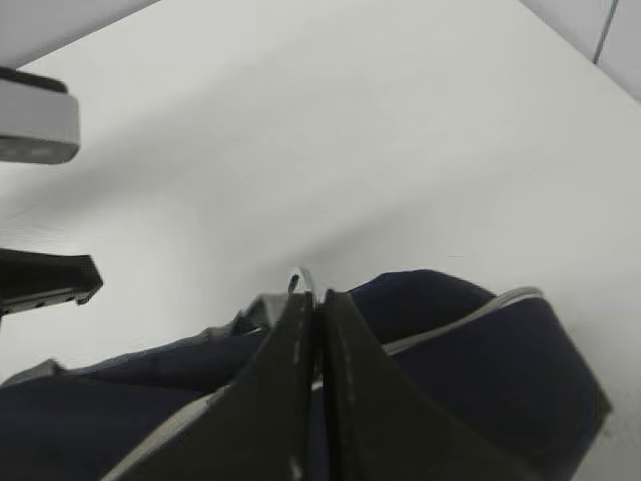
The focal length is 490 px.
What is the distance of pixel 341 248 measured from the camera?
42.1 centimetres

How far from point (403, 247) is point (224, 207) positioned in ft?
0.577

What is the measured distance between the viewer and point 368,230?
424 mm

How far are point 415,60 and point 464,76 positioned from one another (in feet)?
0.187

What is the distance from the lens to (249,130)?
0.518 meters

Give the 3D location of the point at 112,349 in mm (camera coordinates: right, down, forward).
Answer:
(-177, 107, 416)

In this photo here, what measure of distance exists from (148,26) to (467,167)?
1.556ft

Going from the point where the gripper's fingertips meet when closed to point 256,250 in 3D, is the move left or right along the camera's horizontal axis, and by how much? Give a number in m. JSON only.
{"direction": "left", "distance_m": 0.058}

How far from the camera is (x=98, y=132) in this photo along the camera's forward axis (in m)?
0.567

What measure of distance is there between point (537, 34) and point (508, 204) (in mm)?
208

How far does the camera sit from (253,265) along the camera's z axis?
431 millimetres

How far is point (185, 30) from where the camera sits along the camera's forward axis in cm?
63.6

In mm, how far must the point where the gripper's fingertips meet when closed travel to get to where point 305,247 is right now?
308

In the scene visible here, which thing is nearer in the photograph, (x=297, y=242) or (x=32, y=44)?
(x=297, y=242)

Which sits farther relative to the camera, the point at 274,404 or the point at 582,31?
the point at 582,31

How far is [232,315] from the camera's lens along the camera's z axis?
41.0cm

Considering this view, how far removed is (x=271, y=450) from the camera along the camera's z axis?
0.201 ft

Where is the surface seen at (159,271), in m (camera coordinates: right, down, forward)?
(-0.149, 0.044, 0.449)

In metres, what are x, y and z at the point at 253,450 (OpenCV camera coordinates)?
(-0.009, 0.028, 0.061)

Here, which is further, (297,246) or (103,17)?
(103,17)

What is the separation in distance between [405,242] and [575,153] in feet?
0.535

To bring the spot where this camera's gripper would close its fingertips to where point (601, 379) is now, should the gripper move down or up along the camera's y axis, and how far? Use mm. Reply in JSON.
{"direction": "down", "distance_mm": 77}

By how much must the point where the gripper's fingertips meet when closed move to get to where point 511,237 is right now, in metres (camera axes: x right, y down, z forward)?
(0.151, -0.013, 0.270)

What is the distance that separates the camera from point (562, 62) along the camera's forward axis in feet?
1.555

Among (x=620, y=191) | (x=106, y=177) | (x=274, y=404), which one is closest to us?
(x=274, y=404)

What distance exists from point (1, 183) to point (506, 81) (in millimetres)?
551

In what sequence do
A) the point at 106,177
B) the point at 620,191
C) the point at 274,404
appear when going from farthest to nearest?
the point at 106,177 > the point at 620,191 > the point at 274,404
